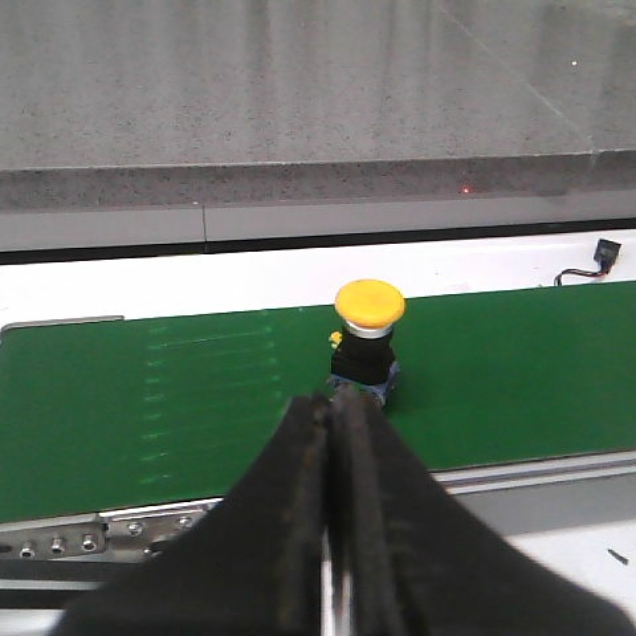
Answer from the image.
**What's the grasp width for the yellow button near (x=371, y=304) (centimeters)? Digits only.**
3.7

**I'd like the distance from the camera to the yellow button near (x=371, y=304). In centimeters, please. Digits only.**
35.0

